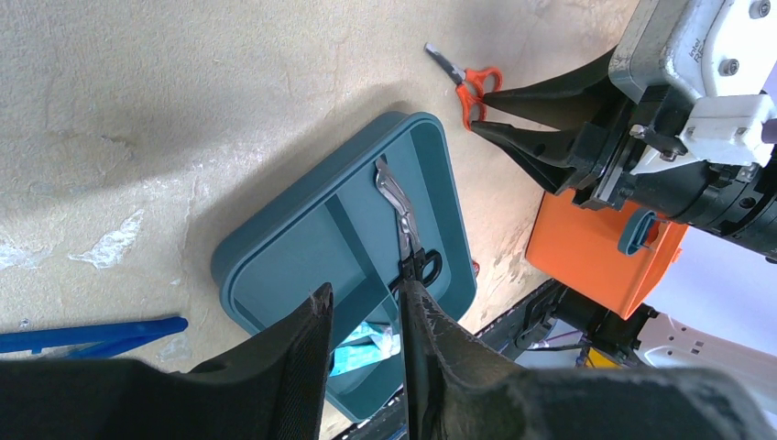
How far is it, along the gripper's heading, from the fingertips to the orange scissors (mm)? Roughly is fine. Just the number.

180

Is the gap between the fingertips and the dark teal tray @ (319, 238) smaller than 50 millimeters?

no

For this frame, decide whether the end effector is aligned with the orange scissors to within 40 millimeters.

no

